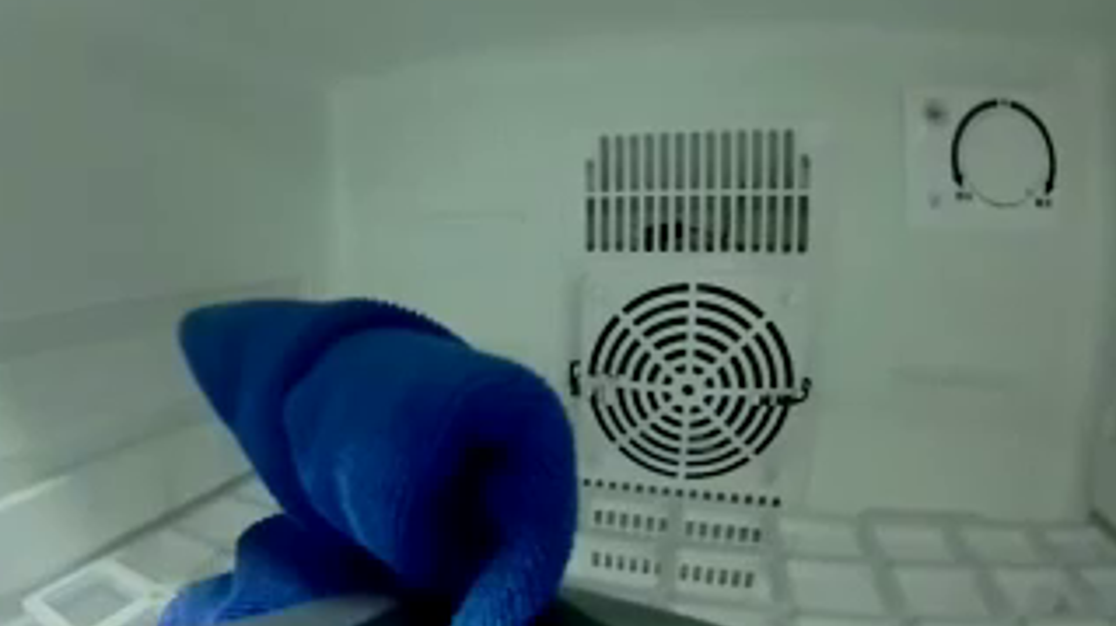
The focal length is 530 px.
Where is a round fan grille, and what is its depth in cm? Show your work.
Pixel: (694, 382)
Edges: (600, 426), (779, 337)
Apparent size = √((779 - 600)² + (426 - 337)²) = 200 px
True size ≈ 7.9 cm
Distance from the camera = focal length × true size / apparent size = 530 × 7.9 / 200 = 20.9 cm
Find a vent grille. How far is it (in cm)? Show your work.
Pixel: (662, 190)
Edges: (585, 192), (809, 192)
Apparent size = 809 - 585 = 224 px
True size ≈ 8.8 cm
Distance from the camera = focal length × true size / apparent size = 530 × 8.8 / 224 = 20.8 cm
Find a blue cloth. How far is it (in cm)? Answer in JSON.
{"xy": [484, 487], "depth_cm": 8.2}
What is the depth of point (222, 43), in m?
0.171
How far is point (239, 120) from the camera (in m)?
0.201
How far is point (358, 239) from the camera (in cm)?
25.0
